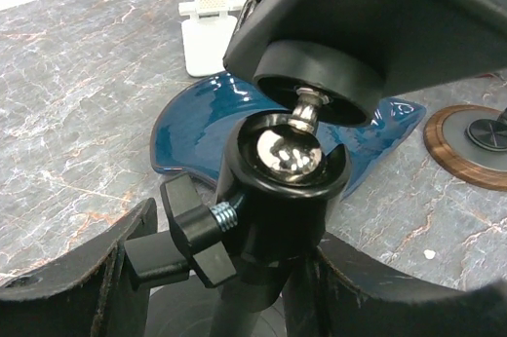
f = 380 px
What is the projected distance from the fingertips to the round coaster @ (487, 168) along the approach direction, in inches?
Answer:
Roughly 3.8 in ahead of the tips.
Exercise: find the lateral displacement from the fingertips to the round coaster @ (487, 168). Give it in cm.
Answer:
Best guess: 20.2 cm to the right.
